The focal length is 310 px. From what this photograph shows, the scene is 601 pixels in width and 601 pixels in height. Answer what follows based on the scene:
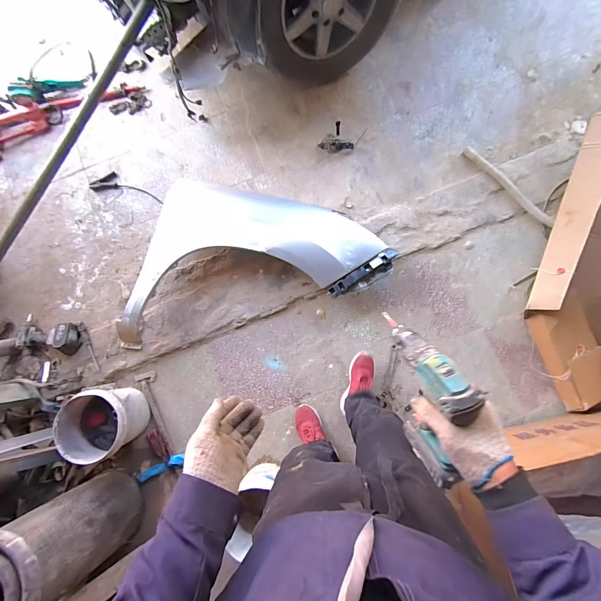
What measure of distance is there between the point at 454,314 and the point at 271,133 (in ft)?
4.120

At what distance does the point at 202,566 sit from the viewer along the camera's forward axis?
367mm

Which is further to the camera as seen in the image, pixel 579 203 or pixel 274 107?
pixel 274 107

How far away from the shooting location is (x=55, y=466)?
1.438 metres

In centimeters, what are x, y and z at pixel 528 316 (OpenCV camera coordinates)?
(97.9, 6.9, 132.3)

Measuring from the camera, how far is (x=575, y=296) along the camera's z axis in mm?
1243

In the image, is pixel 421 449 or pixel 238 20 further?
pixel 238 20

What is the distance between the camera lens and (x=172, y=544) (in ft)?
1.203

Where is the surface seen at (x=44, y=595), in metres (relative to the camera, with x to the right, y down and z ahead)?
(-0.775, 0.892, 0.933)

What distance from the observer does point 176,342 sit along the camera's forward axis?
4.712 feet

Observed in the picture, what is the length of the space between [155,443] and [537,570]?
1.469 m

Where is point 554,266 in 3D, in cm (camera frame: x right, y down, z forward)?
(99.2, -13.3, 120.2)

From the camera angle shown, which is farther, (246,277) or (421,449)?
(246,277)

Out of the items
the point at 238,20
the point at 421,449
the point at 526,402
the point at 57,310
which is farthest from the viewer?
the point at 57,310

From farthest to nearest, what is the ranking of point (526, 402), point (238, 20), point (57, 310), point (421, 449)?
1. point (57, 310)
2. point (526, 402)
3. point (238, 20)
4. point (421, 449)

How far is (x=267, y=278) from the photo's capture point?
146.6 cm

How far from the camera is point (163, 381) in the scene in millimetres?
1431

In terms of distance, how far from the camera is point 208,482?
0.421 metres

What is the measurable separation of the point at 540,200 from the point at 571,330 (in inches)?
24.32

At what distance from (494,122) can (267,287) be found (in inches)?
54.64

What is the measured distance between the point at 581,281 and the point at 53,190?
8.012 ft

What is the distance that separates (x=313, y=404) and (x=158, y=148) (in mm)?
1507

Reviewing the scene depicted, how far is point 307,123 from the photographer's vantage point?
1.547 m
